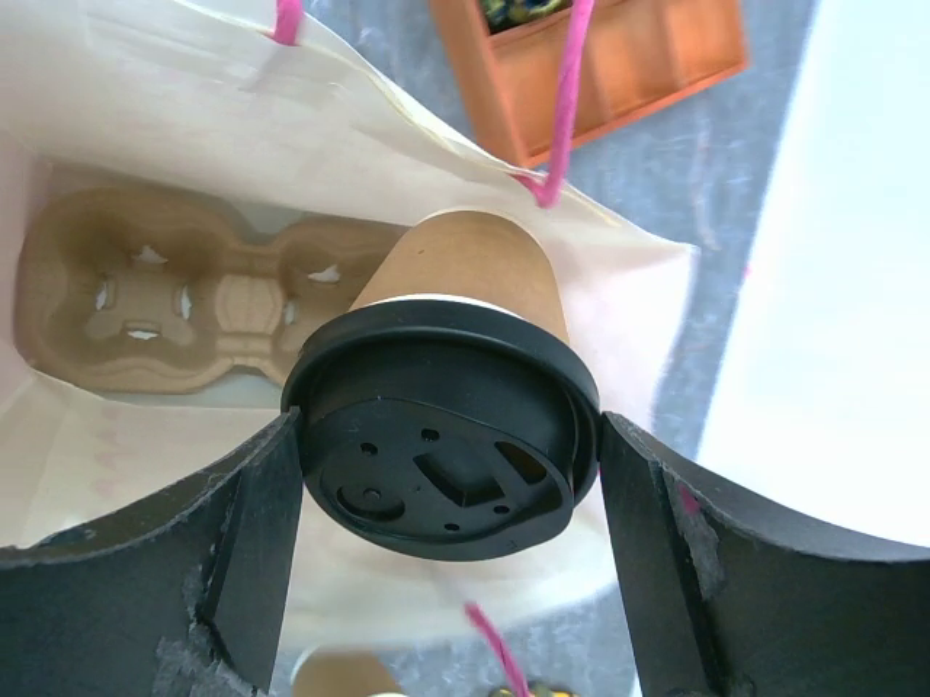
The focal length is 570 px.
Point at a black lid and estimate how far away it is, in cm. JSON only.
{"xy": [451, 414], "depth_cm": 12.3}
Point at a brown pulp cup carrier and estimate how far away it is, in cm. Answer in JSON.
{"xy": [143, 296], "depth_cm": 32.8}
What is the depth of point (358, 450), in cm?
13.8
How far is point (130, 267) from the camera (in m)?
0.33
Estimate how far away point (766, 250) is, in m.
0.62
